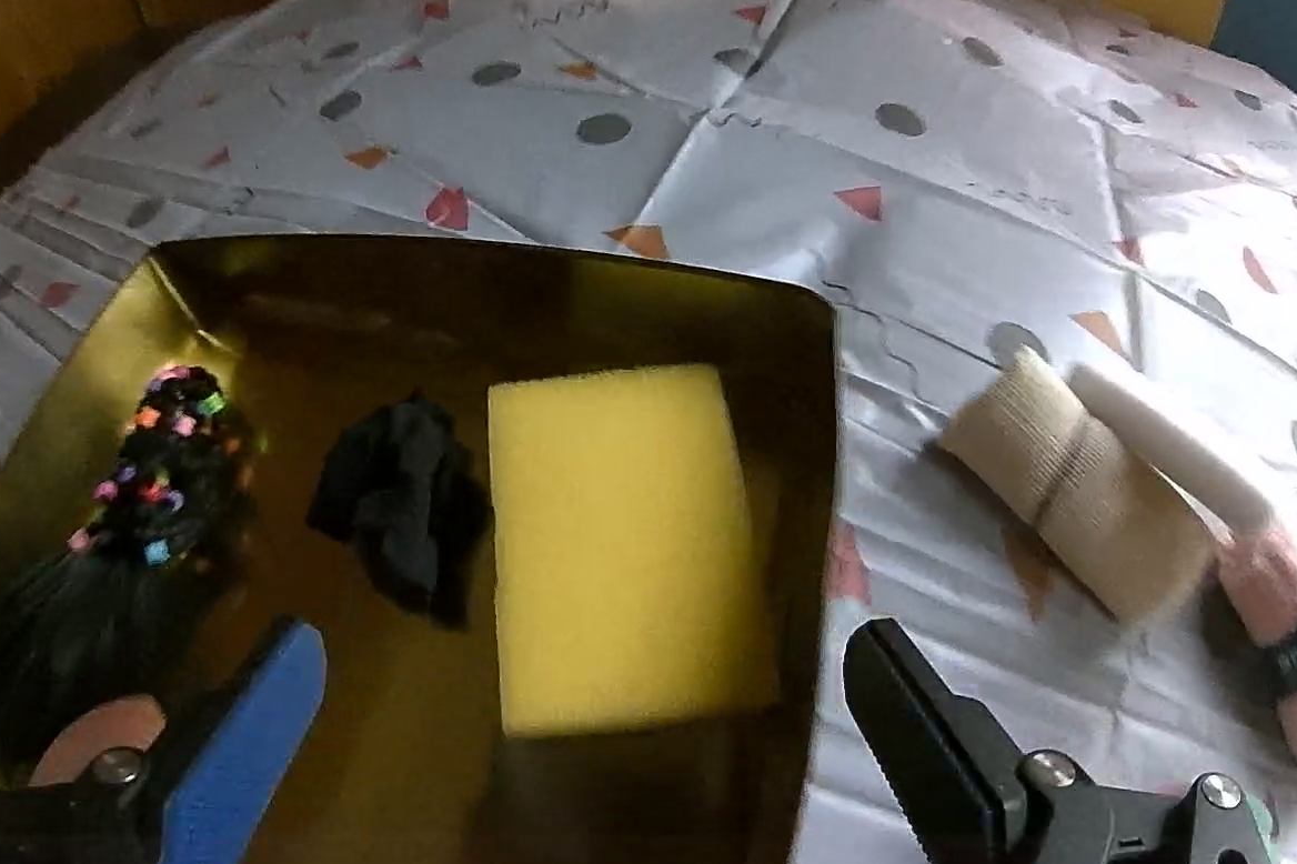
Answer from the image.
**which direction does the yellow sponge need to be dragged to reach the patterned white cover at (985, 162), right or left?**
Right.

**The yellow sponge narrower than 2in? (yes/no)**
No.

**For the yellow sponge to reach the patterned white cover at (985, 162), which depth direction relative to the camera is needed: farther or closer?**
Farther.

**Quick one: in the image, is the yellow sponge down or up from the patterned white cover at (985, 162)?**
Down.

